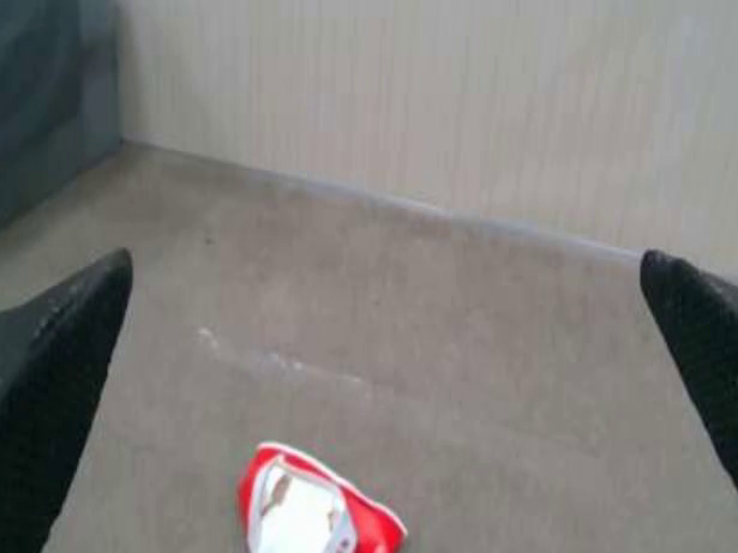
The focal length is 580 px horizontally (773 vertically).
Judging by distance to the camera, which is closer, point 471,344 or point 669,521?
point 669,521

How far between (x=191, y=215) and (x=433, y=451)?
56.4 cm

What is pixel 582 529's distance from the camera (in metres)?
0.614

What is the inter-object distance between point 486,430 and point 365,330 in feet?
0.657

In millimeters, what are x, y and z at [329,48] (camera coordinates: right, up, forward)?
(-72, 305, 1037)

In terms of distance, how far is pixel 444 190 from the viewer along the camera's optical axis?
1085 millimetres

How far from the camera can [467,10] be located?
37.65 inches

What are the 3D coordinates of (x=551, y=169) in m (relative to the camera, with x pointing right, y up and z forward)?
(0.312, 0.138, 1.023)

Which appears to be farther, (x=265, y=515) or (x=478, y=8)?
(x=478, y=8)

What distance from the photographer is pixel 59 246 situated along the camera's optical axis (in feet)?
2.935

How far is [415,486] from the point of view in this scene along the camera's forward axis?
0.631 meters

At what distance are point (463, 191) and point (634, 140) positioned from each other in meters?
0.284

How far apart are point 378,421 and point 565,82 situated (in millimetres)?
547

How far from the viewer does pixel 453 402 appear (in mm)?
734

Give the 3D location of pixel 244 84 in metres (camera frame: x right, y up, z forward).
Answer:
(-0.239, 0.275, 1.105)

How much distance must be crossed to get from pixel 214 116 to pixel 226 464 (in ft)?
2.205

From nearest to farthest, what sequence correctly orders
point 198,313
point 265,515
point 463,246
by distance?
point 265,515, point 198,313, point 463,246

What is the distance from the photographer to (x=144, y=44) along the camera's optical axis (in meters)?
1.122

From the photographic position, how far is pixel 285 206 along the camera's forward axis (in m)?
1.067

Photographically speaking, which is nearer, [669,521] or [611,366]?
[669,521]

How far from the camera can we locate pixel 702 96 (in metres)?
0.922

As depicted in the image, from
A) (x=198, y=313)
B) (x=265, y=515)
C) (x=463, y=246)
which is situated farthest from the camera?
(x=463, y=246)

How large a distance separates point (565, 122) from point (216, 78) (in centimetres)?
64.0
